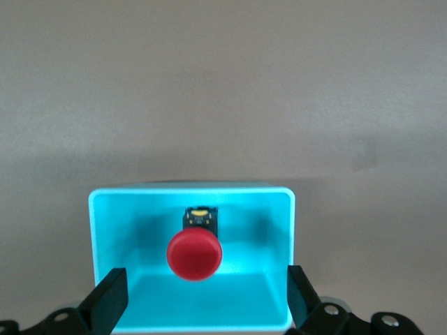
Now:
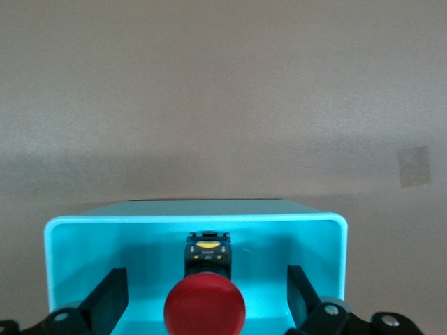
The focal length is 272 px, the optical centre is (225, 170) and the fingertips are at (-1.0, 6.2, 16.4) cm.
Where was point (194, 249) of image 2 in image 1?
[189, 216]
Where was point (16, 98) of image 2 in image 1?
[55, 106]
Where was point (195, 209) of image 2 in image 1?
[189, 186]
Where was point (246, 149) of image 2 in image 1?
[228, 142]
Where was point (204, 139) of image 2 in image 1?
[196, 135]
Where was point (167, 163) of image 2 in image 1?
[169, 154]
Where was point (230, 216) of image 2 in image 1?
[213, 188]
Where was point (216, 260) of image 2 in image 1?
[205, 225]
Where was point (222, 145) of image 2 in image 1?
[210, 140]
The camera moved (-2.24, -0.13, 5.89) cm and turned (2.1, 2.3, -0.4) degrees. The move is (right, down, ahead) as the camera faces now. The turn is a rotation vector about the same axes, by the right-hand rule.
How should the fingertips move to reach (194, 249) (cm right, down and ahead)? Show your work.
Match in image 1: (189, 216)
Lens distortion: small
With the camera's turn undone = (189, 216) rotated by (-2.1, -2.3, 0.4) degrees = (177, 226)
Shift in y = 226 - 249 = -23 px
Pixels from centre = 226 - 170 = 56 px
Depth = (focal length × move down - pixels from centre × move ahead) / shift = (272 × (-0.13) - 56 × 5.89) / (-23) = (-35.36 - 329.84) / (-23) = -365.2 / (-23) = 15.9 cm
Right of the camera = (x - centre x) × depth / focal length = (194 - 225) × 15.9 / 272 = -1.8 cm
Down from the camera = (y - centre y) × depth / focal length = (249 - 170) × 15.9 / 272 = 4.6 cm
From the fingertips = (right, down, depth) - fingertips = (-1.8, 4.6, 15.9) - (-1.0, 6.2, 16.4) = (-0.8, -1.6, -0.5) cm
Would the fingertips close on that exact spot? maybe
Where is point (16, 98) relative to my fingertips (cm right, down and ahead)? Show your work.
Match in image 1: (55, 106)
Lens distortion: small
With the camera's turn undone = (55, 106) rotated by (-2.1, -2.3, 0.4) degrees = (41, 114)
Shift in x = 41 - 16 = 25 px
Pixels from centre = 41 - 225 = -184 px
Depth = (focal length × move right - pixels from centre × move ahead) / shift = (272 × (-2.24) - (-184) × 5.89) / 25 = (-609.28 - (-1083.76)) / 25 = 474.48 / 25 = 19.0 cm
Right of the camera ≈ -14.9 cm
Down from the camera ≈ -5.1 cm
From the fingertips = (right, down, depth) - fingertips = (-14.9, -5.1, 19.0) - (-1.0, 6.2, 16.4) = (-13.9, -11.3, 2.6) cm
Would the fingertips close on that exact spot? no
